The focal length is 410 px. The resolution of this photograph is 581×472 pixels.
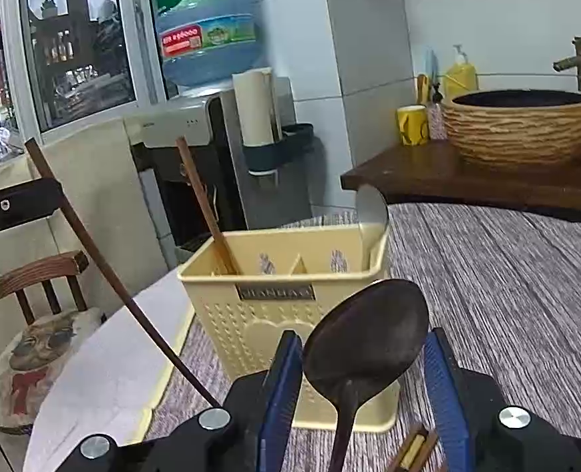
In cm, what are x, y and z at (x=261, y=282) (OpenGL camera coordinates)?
(-1.9, -2.9, -25.7)

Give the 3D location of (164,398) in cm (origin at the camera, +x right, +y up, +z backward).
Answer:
(-13.5, -16.5, -38.7)

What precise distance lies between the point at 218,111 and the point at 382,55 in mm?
504

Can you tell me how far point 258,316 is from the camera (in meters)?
0.273

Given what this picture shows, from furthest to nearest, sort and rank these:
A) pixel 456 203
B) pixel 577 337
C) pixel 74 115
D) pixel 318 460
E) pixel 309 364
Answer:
pixel 74 115 > pixel 456 203 > pixel 577 337 > pixel 318 460 > pixel 309 364

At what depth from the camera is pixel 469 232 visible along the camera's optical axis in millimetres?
563

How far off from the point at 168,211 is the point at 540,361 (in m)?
1.032

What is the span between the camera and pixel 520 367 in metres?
0.313

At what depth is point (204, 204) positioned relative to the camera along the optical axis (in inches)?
12.76

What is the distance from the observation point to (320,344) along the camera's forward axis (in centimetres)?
12.4

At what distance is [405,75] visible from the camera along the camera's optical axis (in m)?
1.154

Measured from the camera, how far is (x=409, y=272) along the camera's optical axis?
0.507 m

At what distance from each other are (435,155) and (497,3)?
0.512 m

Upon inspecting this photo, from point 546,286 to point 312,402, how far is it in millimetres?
305

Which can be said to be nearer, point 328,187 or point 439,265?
point 439,265

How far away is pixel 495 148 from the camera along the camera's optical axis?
73.5 centimetres

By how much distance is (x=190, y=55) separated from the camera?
900 mm

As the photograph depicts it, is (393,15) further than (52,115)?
Yes

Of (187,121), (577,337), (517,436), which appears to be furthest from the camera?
(187,121)

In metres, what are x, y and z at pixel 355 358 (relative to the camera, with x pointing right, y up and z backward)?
(0.019, -0.037, -0.118)

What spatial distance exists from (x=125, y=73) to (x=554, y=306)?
1.192 metres

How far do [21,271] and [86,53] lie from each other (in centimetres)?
62.7

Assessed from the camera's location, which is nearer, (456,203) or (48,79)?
(456,203)
